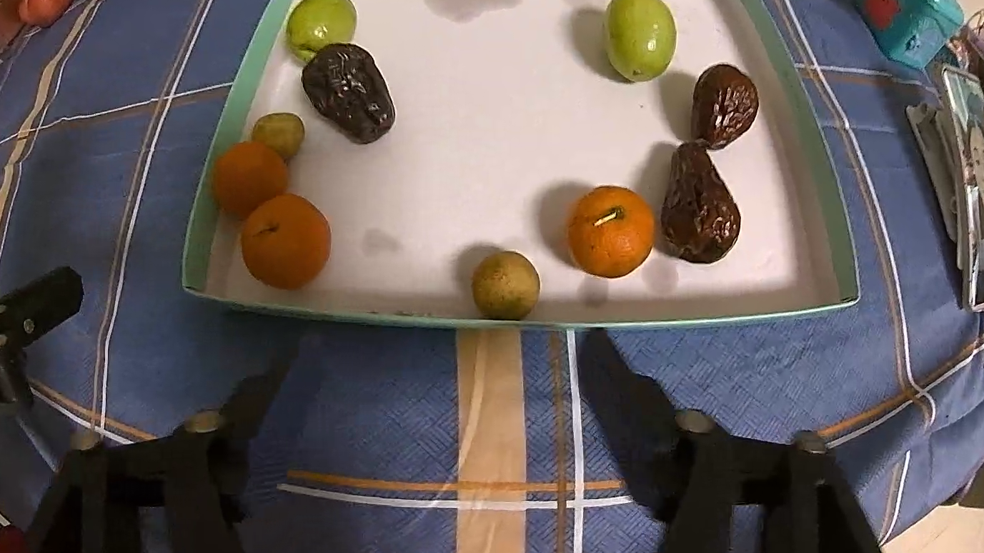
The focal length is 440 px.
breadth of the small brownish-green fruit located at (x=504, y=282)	2.5 cm
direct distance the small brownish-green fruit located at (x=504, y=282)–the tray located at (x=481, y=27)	15.3 cm
